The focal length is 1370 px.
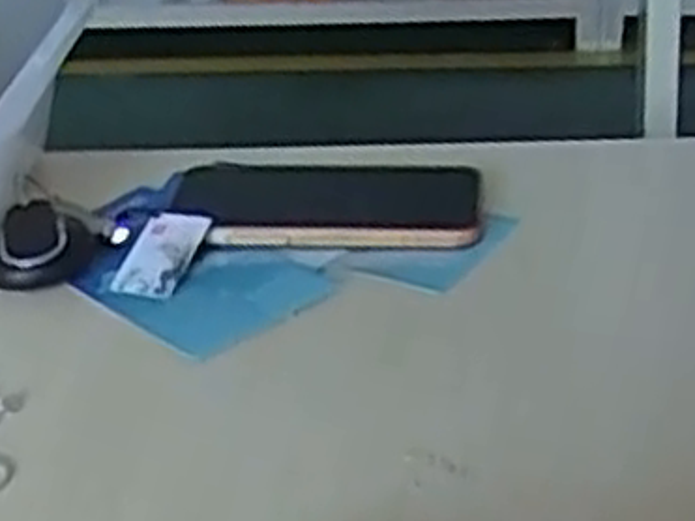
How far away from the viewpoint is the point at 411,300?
0.579 m

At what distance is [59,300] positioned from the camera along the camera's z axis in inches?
22.98

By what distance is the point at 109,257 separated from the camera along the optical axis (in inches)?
24.23

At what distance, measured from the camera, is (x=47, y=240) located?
0.596m

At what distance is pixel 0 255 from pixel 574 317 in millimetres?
250

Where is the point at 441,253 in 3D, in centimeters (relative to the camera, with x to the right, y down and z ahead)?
(4.2, -0.3, 60.9)

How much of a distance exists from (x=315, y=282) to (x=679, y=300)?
0.152 meters

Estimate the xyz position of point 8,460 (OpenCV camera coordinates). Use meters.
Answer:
(-0.121, 0.071, 0.488)

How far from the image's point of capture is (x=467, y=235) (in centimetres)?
61.5

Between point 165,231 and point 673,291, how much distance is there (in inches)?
8.78

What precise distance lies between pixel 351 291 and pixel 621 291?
115 millimetres

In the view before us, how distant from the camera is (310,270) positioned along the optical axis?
0.596 m

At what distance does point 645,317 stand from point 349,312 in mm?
123

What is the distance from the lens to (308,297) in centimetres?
57.6

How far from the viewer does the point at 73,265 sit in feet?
1.982

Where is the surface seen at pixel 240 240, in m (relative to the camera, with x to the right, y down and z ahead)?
(-0.049, -0.009, 0.621)

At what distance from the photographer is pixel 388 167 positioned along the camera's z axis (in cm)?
67.2
